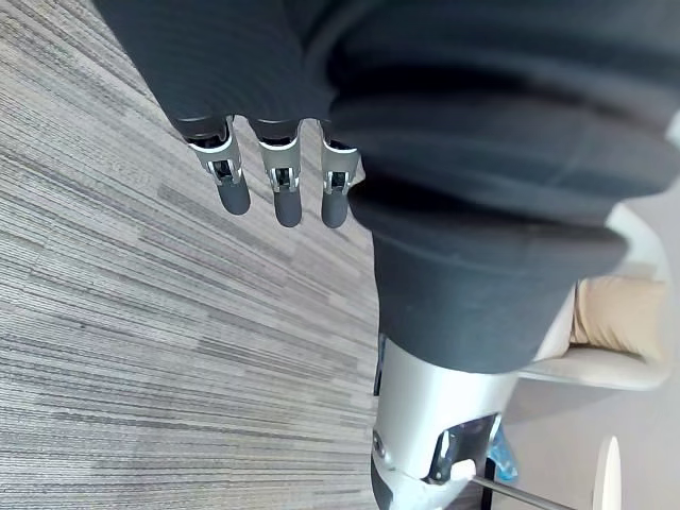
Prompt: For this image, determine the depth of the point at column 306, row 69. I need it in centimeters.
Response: Somewhere near 5.9 centimeters.

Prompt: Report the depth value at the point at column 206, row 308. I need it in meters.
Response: The depth is 0.622 meters.

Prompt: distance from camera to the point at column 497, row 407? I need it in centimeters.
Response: Roughly 9.2 centimeters from the viewpoint.

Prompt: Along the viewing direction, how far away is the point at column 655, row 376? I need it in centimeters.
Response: The depth is 115.9 centimeters.

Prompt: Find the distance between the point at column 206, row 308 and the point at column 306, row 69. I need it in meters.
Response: That's roughly 0.634 meters.

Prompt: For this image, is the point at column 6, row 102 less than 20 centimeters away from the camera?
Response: No.

